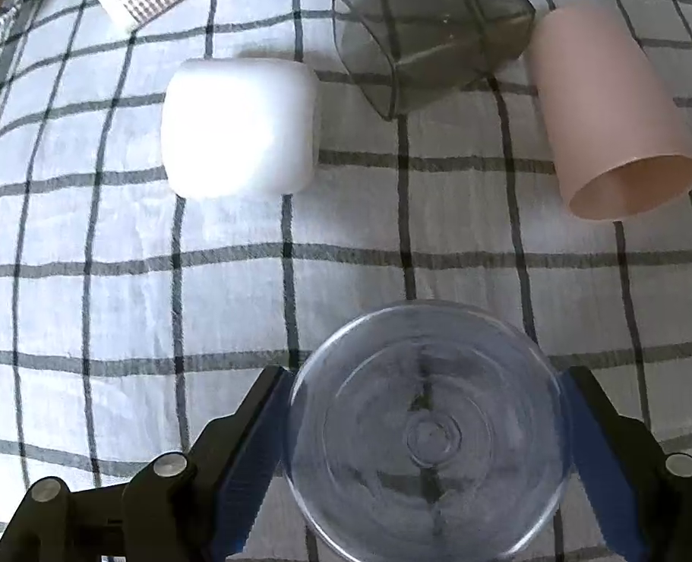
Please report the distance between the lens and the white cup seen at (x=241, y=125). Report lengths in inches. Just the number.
7.3
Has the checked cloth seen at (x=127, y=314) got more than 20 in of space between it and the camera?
No
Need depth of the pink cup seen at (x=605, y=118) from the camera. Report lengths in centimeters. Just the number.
17.0
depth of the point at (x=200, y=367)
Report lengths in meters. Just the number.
0.222
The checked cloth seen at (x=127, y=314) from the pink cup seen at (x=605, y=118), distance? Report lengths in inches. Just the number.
9.9
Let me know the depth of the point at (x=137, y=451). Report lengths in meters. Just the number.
0.216
